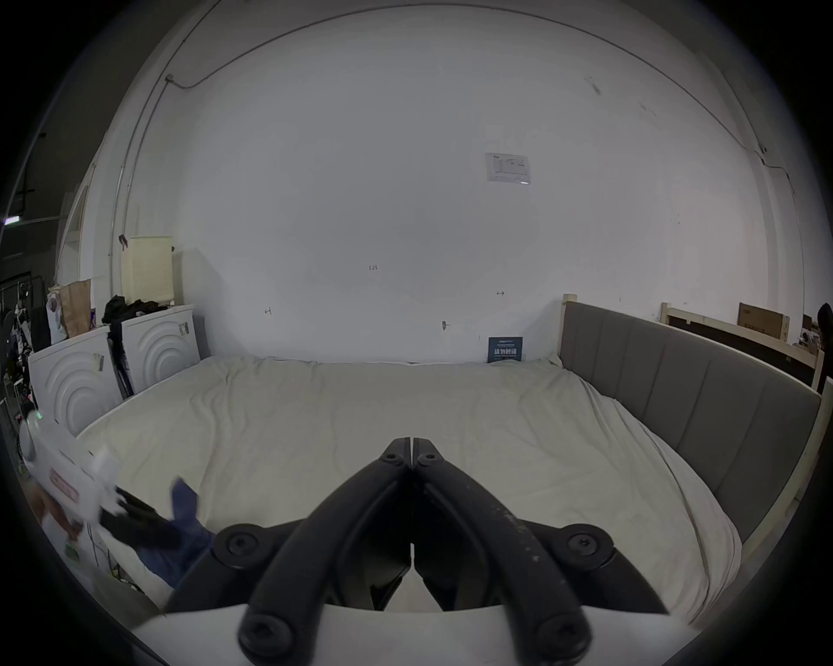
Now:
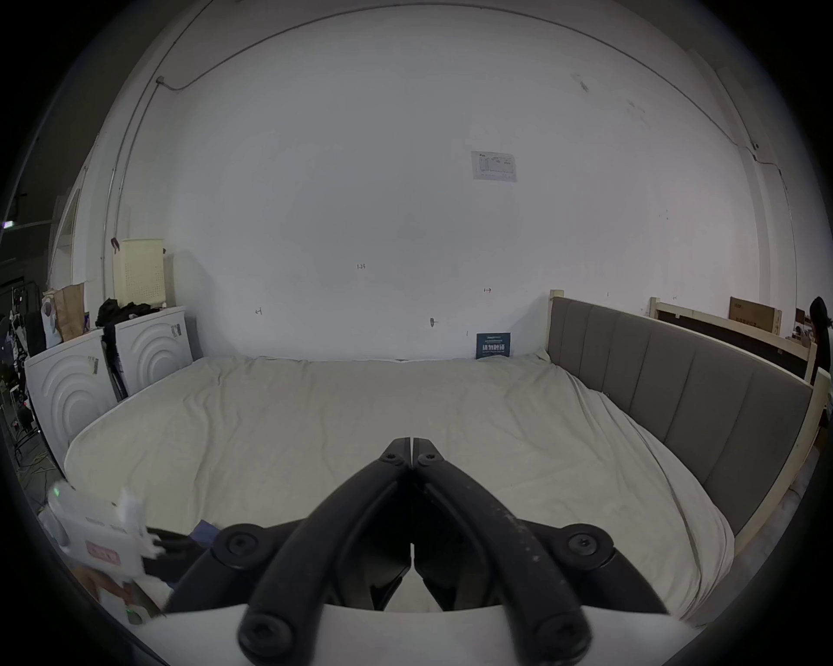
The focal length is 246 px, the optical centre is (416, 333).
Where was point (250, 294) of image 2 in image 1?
[260, 294]
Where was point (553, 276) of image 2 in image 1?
[565, 280]
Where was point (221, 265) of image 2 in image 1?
[230, 263]
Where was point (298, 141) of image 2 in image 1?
[310, 140]
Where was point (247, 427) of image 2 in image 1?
[255, 429]
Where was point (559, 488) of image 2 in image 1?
[573, 496]
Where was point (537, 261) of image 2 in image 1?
[550, 265]
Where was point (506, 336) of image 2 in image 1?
[519, 340]
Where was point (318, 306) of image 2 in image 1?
[328, 307]
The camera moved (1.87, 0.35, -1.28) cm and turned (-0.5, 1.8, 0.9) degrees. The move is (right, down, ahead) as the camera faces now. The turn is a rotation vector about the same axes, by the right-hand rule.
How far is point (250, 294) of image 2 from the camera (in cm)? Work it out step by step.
Same point in image 1: (260, 294)
Lens distortion: too large to triangulate
Depth by eye ≈ 120.6 cm
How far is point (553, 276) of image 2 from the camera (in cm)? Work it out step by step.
Same point in image 1: (565, 280)
Lens distortion: too large to triangulate
Depth by eye ≈ 111.5 cm
